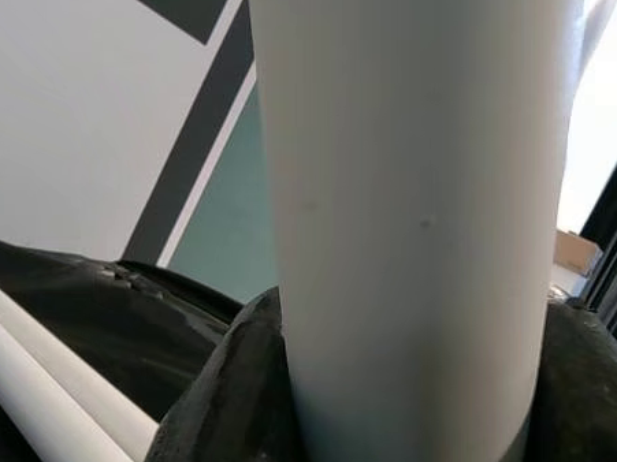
<question>what is distance of pixel column 460, row 453 to the camera
Answer in centimeters. Round it.</question>
<answer>6</answer>
<question>Let me know the depth of pixel column 318, row 275. Answer in centimeters. Round it.</question>
<answer>6</answer>
<question>What is the distance between the camera and pixel column 119, row 15 (centimeters)? Round it.</question>
<answer>62</answer>
<question>how much behind pixel column 118, row 362 is pixel column 48, row 263
Answer in centimeters. Round it.</question>
<answer>11</answer>
<question>Is pixel column 515, row 350 less than 13 centimeters away from where the picture was taken? (yes/no)</question>
<answer>Yes.</answer>
